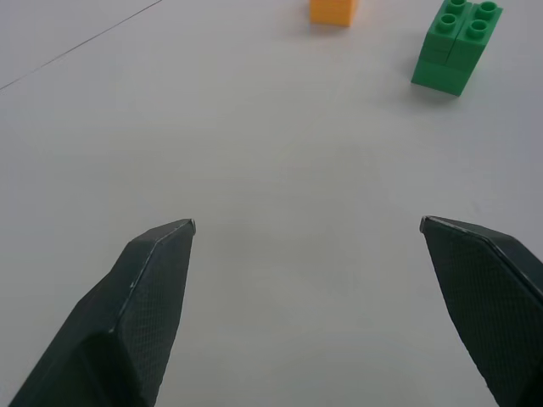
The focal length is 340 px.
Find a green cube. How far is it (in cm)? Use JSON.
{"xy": [457, 46], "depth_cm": 17.9}
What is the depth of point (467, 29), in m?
0.180
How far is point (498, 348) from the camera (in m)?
0.067
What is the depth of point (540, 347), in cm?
5.7
